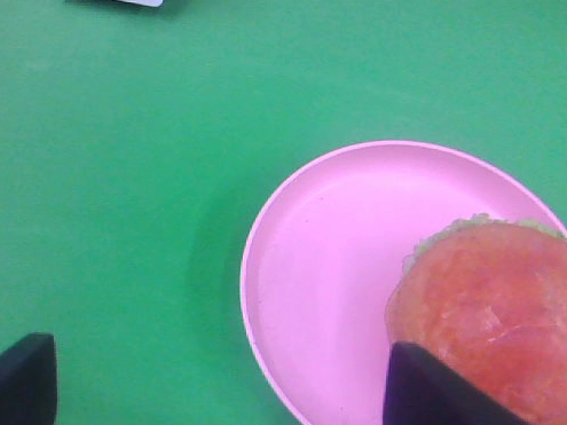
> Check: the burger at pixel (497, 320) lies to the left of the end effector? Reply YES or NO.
NO
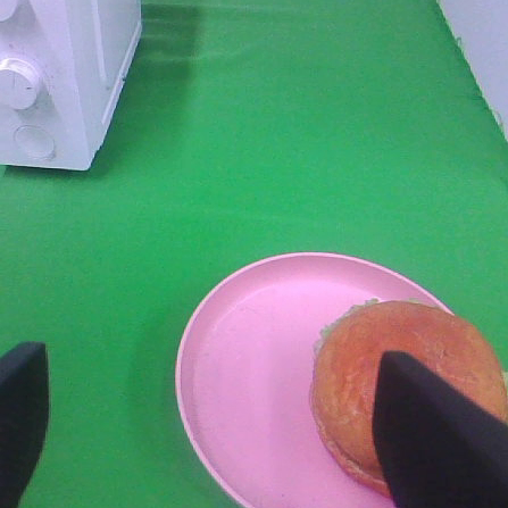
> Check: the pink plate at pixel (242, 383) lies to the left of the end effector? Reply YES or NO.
NO
